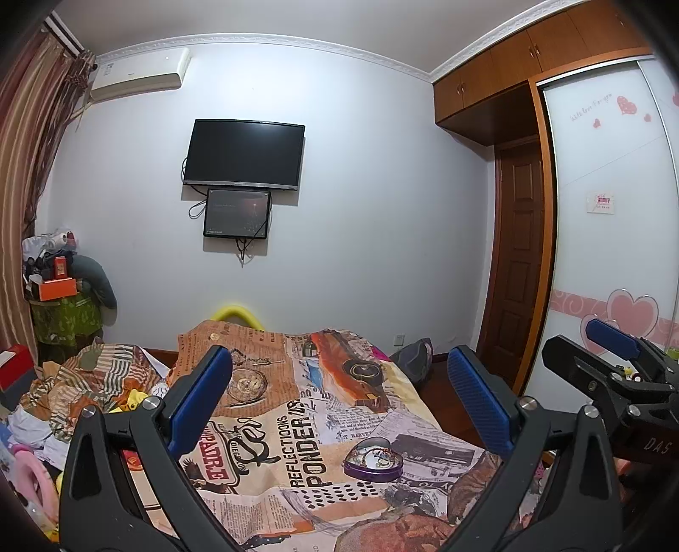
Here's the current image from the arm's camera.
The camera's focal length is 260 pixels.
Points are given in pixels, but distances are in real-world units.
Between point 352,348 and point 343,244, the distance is 2.9 feet.
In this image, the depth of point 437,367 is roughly 6.7 feet.
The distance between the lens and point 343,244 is 5.7 feet.
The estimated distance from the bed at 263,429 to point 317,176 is 4.9 feet.
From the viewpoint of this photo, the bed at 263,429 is 1.6 feet away.
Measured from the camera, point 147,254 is 4.4 feet away.
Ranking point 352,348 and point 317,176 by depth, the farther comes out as point 317,176.
